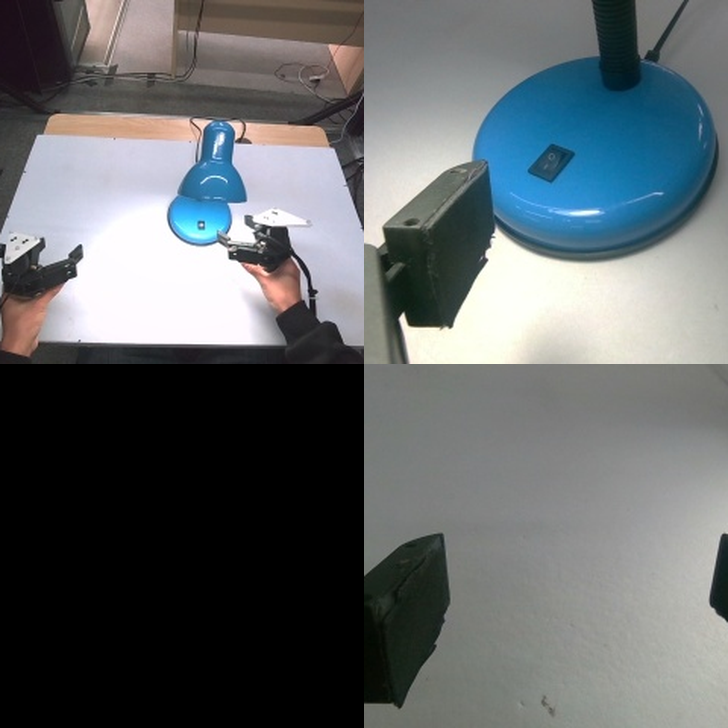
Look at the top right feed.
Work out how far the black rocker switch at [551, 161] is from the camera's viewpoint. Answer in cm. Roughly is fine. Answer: roughly 17cm
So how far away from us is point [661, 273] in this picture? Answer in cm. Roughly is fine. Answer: roughly 15cm
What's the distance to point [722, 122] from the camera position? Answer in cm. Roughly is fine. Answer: roughly 19cm
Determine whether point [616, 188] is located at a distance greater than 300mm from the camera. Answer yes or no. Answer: no
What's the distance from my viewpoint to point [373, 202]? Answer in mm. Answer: roughly 218mm
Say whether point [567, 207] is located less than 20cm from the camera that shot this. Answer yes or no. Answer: yes
